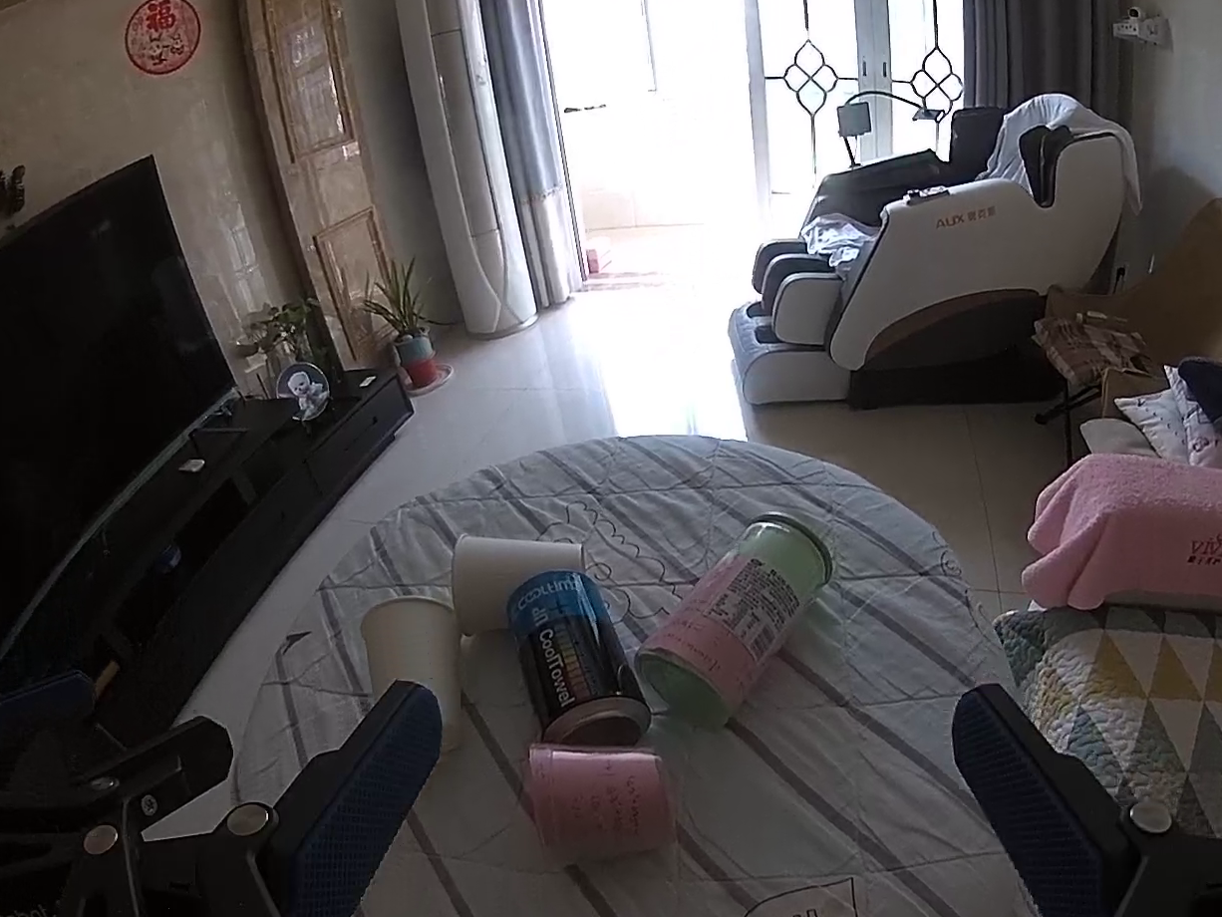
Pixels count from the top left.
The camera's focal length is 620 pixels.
If the wrist camera were aimed at the pink-green canister located at 712,649, which way should it pan to aim at the white paper cup located at 413,635, left or right? left
If a flashlight at the pink-green canister located at 712,649 were aimed straight at the white paper cup located at 413,635, which way across the photo would its beam point, right or left? left
